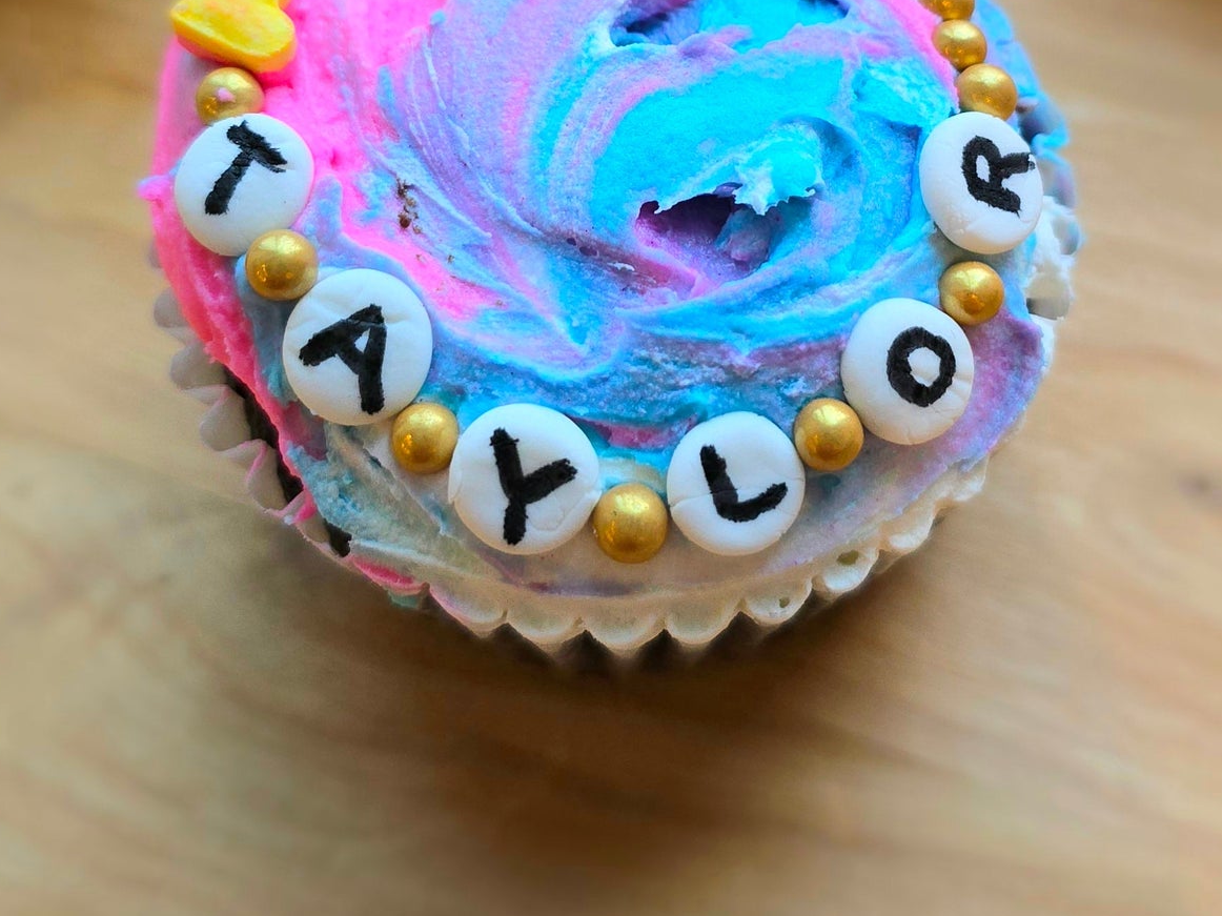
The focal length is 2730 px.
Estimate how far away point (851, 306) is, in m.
0.213
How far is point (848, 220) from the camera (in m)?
0.218
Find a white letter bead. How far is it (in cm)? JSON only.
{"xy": [358, 346], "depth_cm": 21.0}
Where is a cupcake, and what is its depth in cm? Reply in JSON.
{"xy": [609, 220], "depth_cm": 21.7}
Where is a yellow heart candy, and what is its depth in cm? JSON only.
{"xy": [241, 15], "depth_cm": 22.6}
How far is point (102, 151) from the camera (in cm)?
28.8
